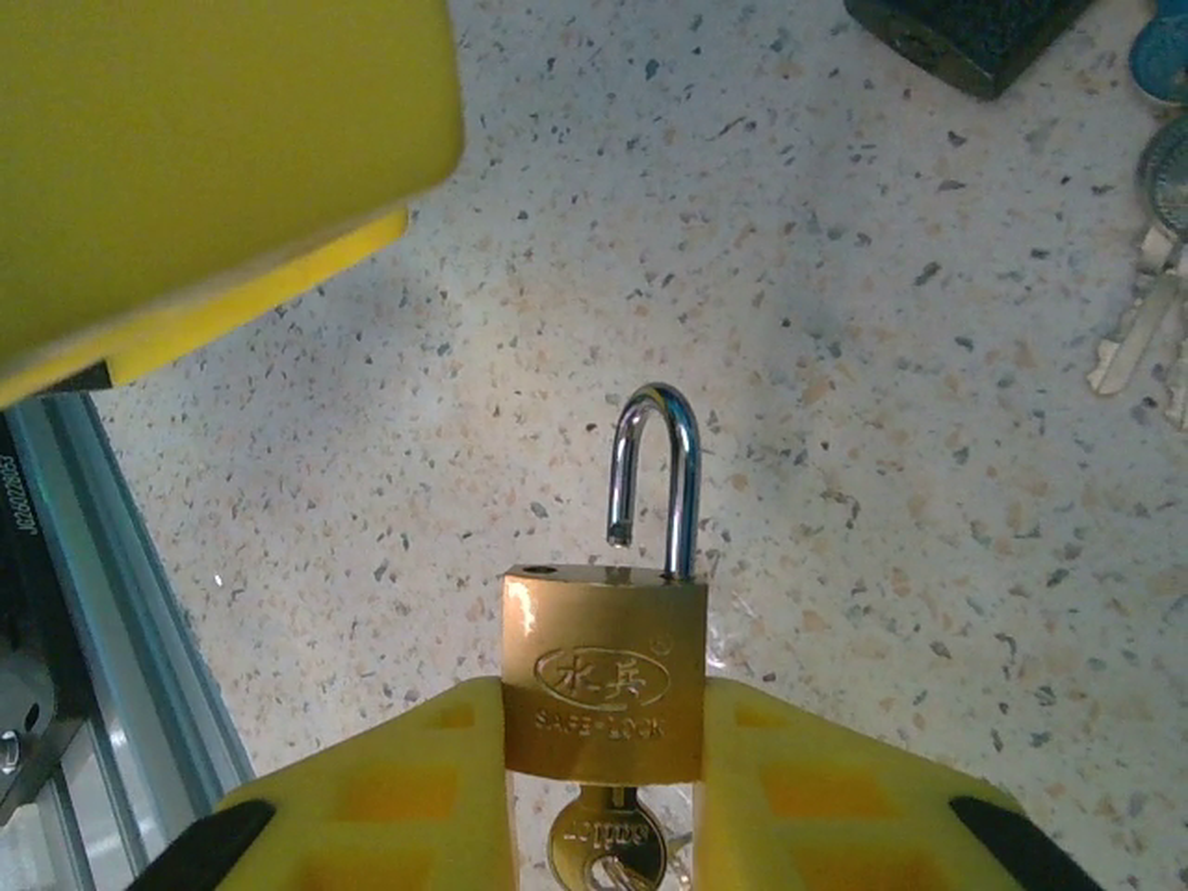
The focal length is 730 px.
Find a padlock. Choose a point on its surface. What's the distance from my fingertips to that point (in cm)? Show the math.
Where the fingertips would meet: at (607, 722), depth ≈ 9.3 cm
Padlock: at (604, 641), depth ≈ 8.6 cm
Forward = object depth − fingertip depth = 8.6 − 9.3 = -0.7 cm
Right of the fingertips ≈ 0.0 cm
Down from the fingertips ≈ -1.2 cm
Total distance = √(forward² + right² + down²) = √((-0.7)² + 0.0² + (-1.2)²) = 1.4 cm
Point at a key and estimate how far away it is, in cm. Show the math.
Location: (604, 826)
Edges: (550, 838), (663, 838)
Span in pixels = 663 − 550 = 113 px
Actual span ≈ 1.4 cm
Distance = focal length × actual span ÷ span in pixels = 730 × 1.4 ÷ 113 = 9.0 cm
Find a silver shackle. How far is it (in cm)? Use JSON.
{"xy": [654, 398], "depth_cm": 10.5}
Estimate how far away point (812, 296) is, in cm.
12.3
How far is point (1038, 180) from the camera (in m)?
0.107
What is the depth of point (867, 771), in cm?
6.8
